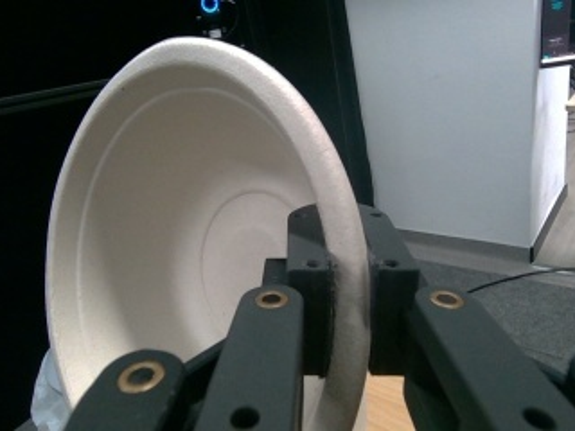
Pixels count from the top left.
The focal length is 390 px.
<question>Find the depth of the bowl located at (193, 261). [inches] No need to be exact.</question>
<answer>Looks like 8 in.</answer>
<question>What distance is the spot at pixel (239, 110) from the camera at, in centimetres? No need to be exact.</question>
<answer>16 cm from the camera.</answer>
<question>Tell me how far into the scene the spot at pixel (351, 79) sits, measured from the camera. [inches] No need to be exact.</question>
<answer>Around 69 in.</answer>
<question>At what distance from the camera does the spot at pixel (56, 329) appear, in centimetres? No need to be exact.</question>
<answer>The spot at pixel (56, 329) sits about 18 cm away.</answer>
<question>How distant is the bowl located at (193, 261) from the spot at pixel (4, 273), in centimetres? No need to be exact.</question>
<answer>Close to 110 cm.</answer>
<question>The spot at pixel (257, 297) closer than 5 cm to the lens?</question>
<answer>no</answer>
